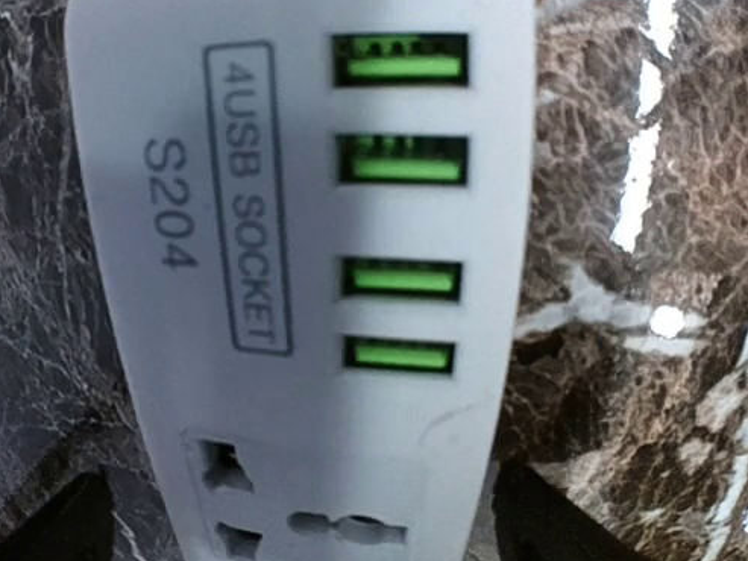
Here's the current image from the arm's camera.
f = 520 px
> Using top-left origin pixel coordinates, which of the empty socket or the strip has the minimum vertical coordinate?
The strip.
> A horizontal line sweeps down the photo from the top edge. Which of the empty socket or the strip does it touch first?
The strip.
